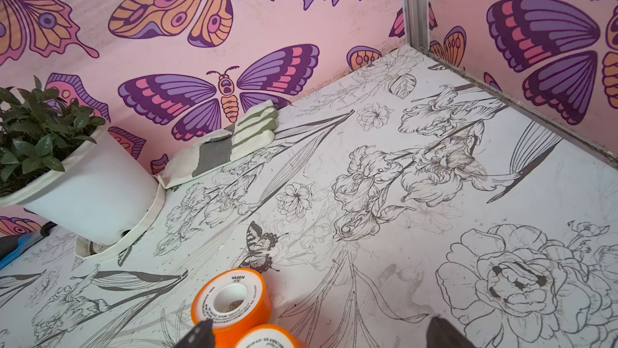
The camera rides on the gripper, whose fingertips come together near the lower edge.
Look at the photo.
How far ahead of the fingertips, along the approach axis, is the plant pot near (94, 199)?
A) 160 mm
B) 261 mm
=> B)
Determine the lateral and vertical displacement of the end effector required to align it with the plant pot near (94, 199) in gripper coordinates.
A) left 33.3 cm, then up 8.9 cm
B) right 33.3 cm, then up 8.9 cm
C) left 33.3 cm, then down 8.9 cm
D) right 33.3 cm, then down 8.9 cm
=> C)
